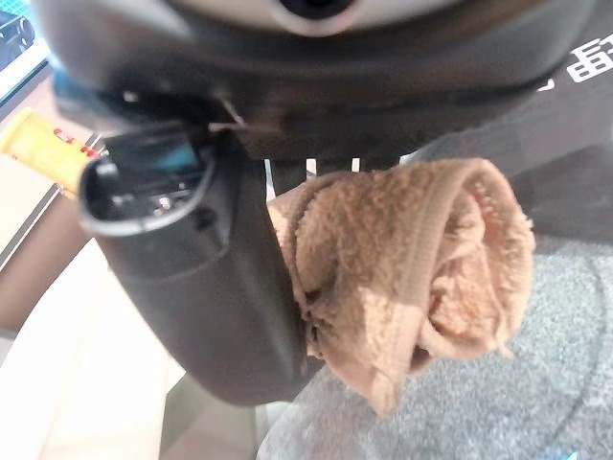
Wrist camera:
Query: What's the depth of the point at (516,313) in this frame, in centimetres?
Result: 7.2 centimetres
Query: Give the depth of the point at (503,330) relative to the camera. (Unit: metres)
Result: 0.071 metres
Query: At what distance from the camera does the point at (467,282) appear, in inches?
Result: 2.7 inches
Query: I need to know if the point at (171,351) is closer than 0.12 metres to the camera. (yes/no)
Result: yes
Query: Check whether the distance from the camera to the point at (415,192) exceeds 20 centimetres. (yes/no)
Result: no
